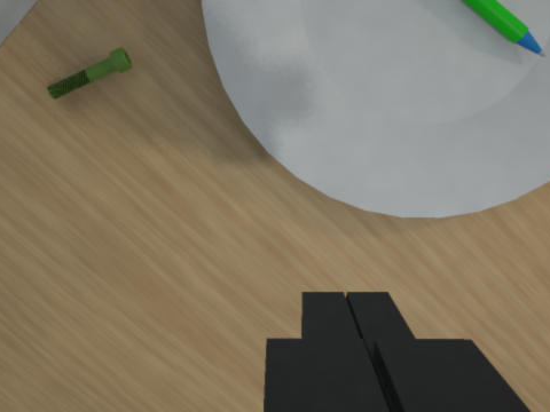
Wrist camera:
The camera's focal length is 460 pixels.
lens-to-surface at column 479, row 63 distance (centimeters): 26.2
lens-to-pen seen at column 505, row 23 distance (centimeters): 24.9
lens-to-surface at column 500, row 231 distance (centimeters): 28.4
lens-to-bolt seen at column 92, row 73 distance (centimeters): 25.6
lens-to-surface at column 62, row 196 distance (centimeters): 27.8
